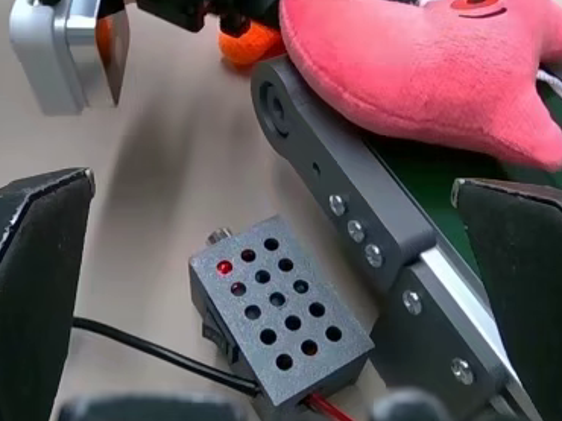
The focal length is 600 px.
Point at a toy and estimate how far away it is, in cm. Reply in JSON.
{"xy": [436, 29], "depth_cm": 19.0}
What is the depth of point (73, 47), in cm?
18.5
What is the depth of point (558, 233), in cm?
7.4
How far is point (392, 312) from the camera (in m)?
0.197
